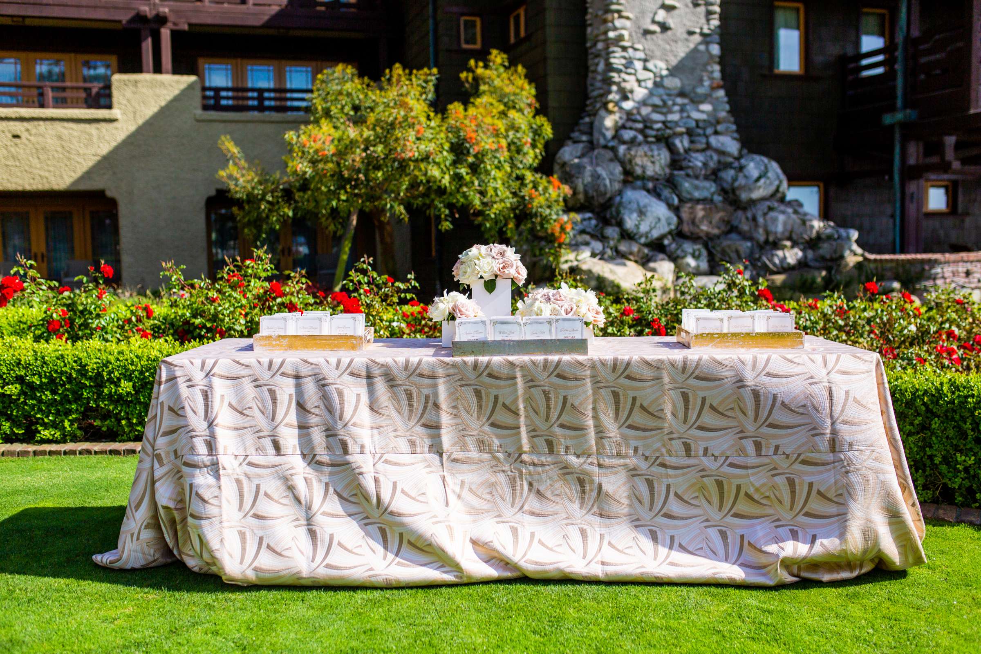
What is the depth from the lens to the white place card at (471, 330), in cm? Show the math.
Edge pixels: (455, 329), (488, 329)
Physical size parallel to the image plane ≈ 14.3 cm
Size in pixels = 488 - 455 = 33 px
Focal length ≈ 820 px
Depth = focal length * physical size / size in pixels = 820 * 14.3 / 33 = 355.3 cm
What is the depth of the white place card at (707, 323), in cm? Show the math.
Edge pixels: (690, 325), (723, 325)
Physical size parallel to the image plane ≈ 15.2 cm
Size in pixels = 723 - 690 = 33 px
Depth = focal length * physical size / size in pixels = 820 * 15.2 / 33 = 377.7 cm
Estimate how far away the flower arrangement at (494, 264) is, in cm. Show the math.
Edge pixels: (452, 270), (527, 271)
Physical size parallel to the image plane ≈ 37.0 cm
Size in pixels = sqrt((527 - 452)^2 + (271 - 270)^2) = 75 px
Depth = focal length * physical size / size in pixels = 820 * 37.0 / 75 = 404.5 cm
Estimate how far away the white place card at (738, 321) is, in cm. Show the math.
Edge pixels: (724, 321), (753, 321)
Physical size parallel to the image plane ≈ 13.5 cm
Size in pixels = 753 - 724 = 29 px
Depth = focal length * physical size / size in pixels = 820 * 13.5 / 29 = 381.7 cm
